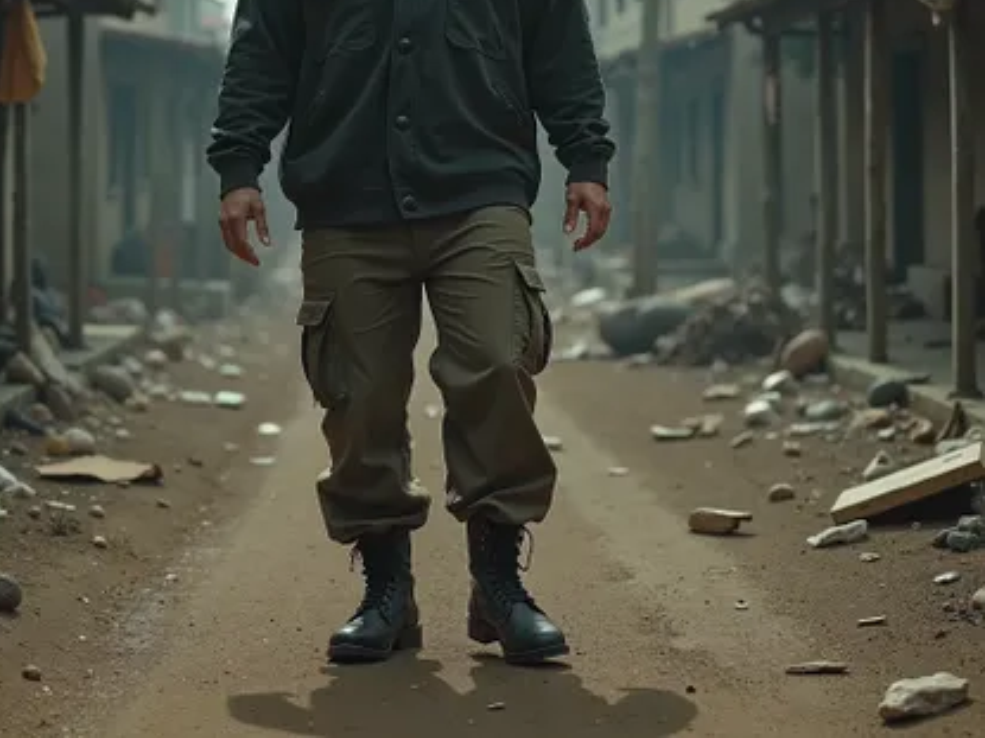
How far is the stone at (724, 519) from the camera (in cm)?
787.9
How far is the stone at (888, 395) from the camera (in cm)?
1153.9
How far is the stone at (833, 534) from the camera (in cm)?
736.3
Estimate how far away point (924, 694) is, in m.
4.453
